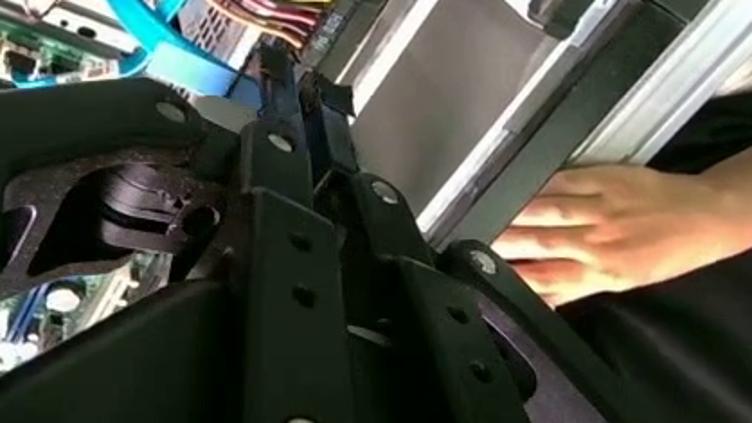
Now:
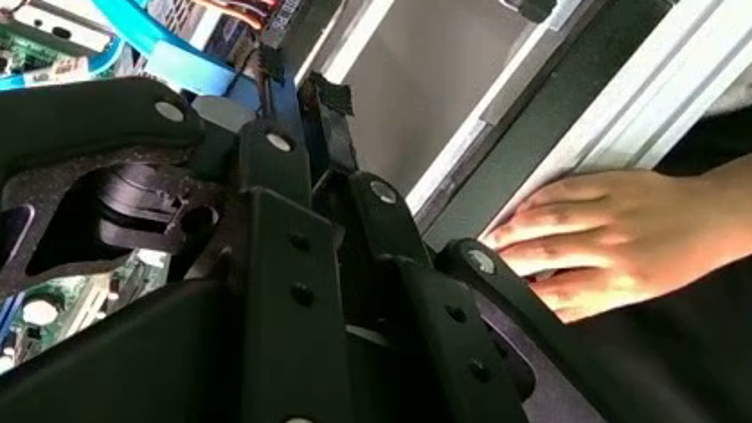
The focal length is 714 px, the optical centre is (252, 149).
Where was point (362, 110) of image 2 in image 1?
[381, 110]
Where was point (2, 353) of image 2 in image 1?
[26, 339]
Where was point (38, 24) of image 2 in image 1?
[64, 24]
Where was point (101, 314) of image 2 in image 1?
[120, 303]
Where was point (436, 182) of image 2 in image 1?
[460, 186]
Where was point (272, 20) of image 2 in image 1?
[313, 40]
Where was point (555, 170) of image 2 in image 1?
hidden
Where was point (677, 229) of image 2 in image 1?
[676, 217]
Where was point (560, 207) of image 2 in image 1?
[564, 196]
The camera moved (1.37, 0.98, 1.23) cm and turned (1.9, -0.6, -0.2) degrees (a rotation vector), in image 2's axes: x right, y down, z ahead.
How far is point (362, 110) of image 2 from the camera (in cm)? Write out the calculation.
Same point in image 1: (381, 110)
Lens distortion: small
Without the rotation = (381, 110) rotated by (-1.9, 0.6, 0.2) degrees = (389, 134)
Disparity in x = 389 - 362 = 27 px
Pixels from centre = 389 - 252 = 137 px
Depth = (focal length · move right - pixels from centre · move ahead) / disparity = (714 · 1.37 - 137 · 1.23) / 27 = (978.18 - 168.51) / 27 = 809.67 / 27 = 30.0 cm
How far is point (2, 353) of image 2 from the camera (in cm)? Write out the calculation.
Same point in image 1: (26, 339)
Lens distortion: small
Without the rotation = (26, 339) rotated by (-1.9, 0.6, 0.2) degrees = (31, 363)
Disparity in x = 31 - 2 = 29 px
Pixels from centre = 31 - 252 = -221 px
Depth = (focal length · move right - pixels from centre · move ahead) / disparity = (714 · 1.37 - (-221) · 1.23) / 29 = (978.18 - (-271.83)) / 29 = 1250.01 / 29 = 43.1 cm
